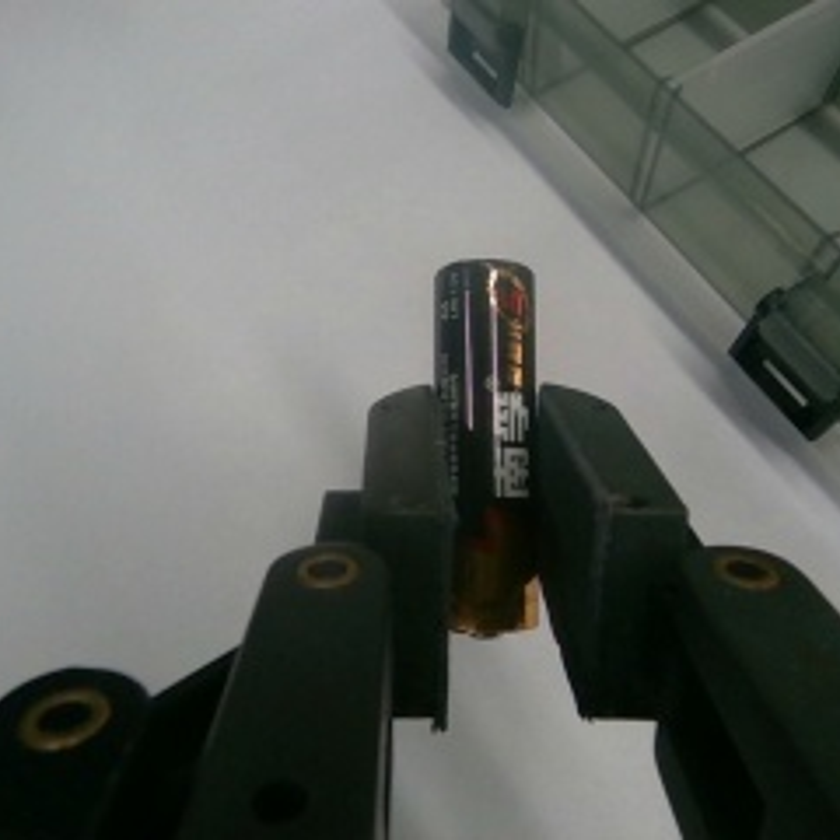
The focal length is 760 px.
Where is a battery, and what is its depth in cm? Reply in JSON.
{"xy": [484, 288], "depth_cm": 9.7}
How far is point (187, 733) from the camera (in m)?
0.065
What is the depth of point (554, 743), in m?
0.149
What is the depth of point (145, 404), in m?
0.187
